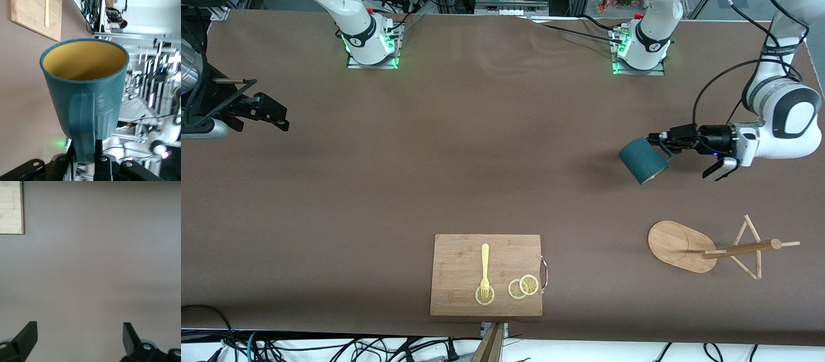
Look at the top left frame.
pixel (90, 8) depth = 137.9 centimeters
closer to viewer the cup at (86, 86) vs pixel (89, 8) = the cup at (86, 86)
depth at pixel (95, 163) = 11.3 centimeters
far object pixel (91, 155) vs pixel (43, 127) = pixel (43, 127)
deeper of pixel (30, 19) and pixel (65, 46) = pixel (30, 19)
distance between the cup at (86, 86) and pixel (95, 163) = 6.0 centimeters
